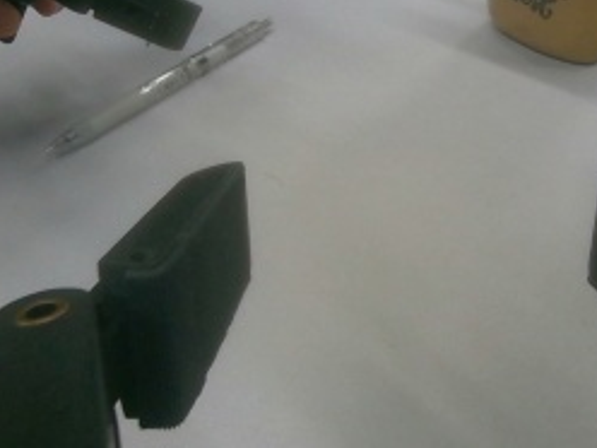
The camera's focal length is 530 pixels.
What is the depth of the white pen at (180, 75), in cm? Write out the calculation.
Actual span ≈ 14.7 cm
Endpoints: (47, 154), (271, 22)
Span in pixels = √((271 - 47)² + (154 - 22)²) = 260 px
Depth = focal length · actual span / span in pixels = 530 · 14.7 / 260 = 30.0 cm
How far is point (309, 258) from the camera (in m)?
0.203
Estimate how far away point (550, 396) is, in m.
0.157
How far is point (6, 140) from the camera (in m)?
0.278
